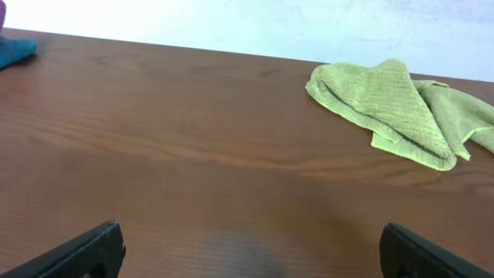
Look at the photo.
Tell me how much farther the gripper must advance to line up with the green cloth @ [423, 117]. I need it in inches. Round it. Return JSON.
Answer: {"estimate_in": 10}
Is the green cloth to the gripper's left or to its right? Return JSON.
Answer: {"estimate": "right"}
